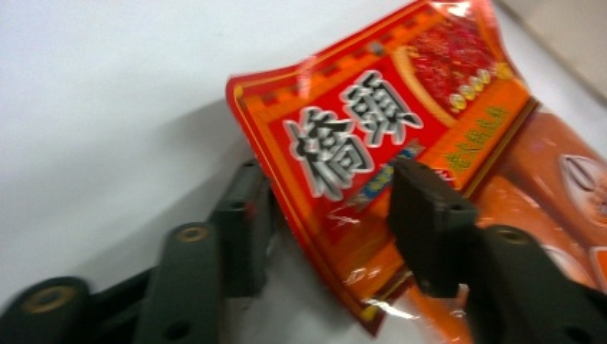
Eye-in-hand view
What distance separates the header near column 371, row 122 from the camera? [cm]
It's roughly 12.5 cm from the lens.
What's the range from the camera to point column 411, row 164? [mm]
Close to 93 mm.
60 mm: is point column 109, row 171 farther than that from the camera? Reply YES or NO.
YES
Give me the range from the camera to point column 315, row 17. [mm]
Somewhere near 161 mm.
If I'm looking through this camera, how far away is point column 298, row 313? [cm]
I'd say 9.9 cm.
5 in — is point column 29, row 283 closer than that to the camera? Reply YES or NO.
YES
